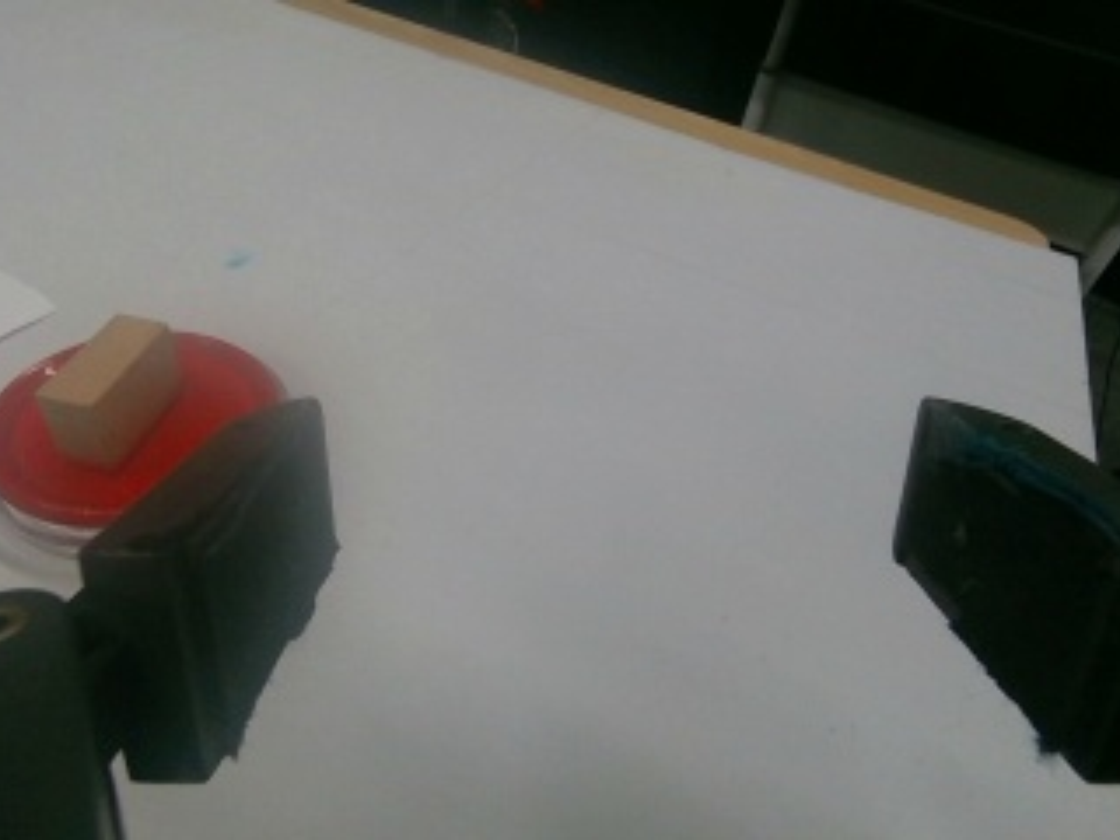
- How far is the small tan wooden block at pixel x=106, y=397 to the shallow red dish at pixel x=75, y=495 in m?
- About 0.03 m
- How long do you think the small tan wooden block at pixel x=106, y=397 is in m?
- About 0.04 m
- Width of the small tan wooden block at pixel x=106, y=397 greater than 0.01 m? Reply YES or NO.
- YES
